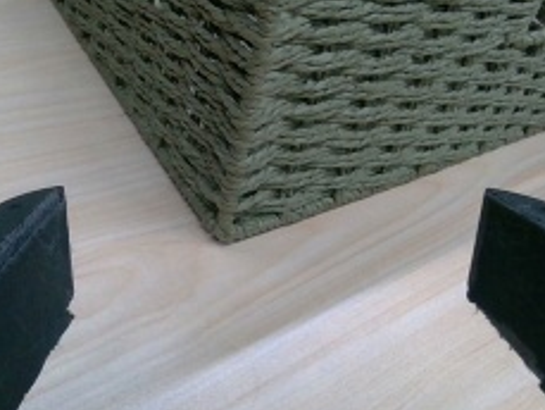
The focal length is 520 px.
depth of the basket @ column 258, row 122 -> Depth: 18.2cm.
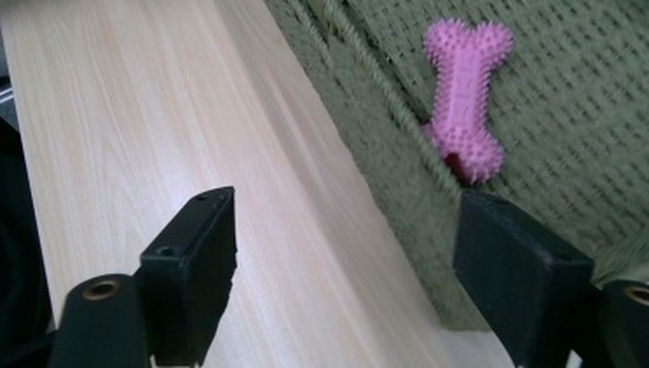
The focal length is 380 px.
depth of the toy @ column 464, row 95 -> Depth: 24.6cm.
